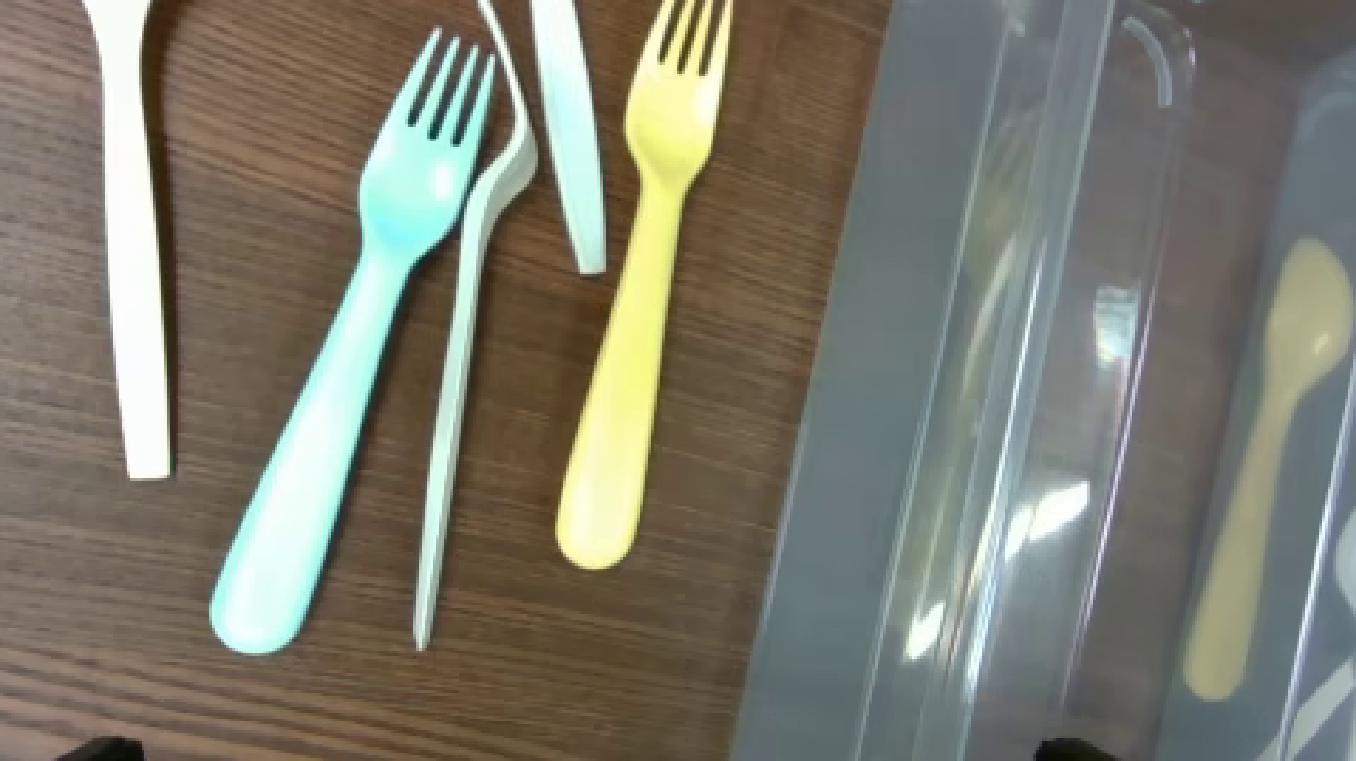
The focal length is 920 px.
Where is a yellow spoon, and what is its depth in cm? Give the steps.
Pixel: (1314, 298)
Edge pixels: (1216, 699), (1328, 249)
Size in pixels = sqrt((1328 - 1216)^2 + (699 - 249)^2) = 464 px
Physical size ≈ 16.0 cm
Depth = focal length * physical size / size in pixels = 920 * 16.0 / 464 = 31.7 cm
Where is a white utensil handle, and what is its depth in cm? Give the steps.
Pixel: (131, 233)
Edge pixels: (116, 42), (150, 479)
Size in pixels = sqrt((150 - 116)^2 + (479 - 42)^2) = 438 px
Physical size ≈ 10.2 cm
Depth = focal length * physical size / size in pixels = 920 * 10.2 / 438 = 21.4 cm
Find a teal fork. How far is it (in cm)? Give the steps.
Pixel: (420, 159)
Edge pixels: (248, 652), (452, 79)
Size in pixels = sqrt((452 - 248)^2 + (652 - 79)^2) = 608 px
Physical size ≈ 15.4 cm
Depth = focal length * physical size / size in pixels = 920 * 15.4 / 608 = 23.3 cm
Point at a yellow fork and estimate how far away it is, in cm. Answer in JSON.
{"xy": [672, 111], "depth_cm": 24.9}
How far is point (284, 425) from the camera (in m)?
0.23
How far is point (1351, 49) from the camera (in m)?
0.30
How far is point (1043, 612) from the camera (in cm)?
29.0
